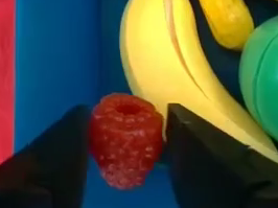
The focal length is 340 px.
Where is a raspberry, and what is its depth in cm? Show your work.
Position in the image: (125, 140)
Edges: (125, 93), (125, 189)
Apparent size = 189 - 93 = 96 px
Real size ≈ 2.7 cm
Depth = focal length × real size / apparent size = 340 × 2.7 / 96 = 9.6 cm
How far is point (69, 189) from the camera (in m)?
0.071
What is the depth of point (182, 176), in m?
0.087
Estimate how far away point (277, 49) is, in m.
0.103
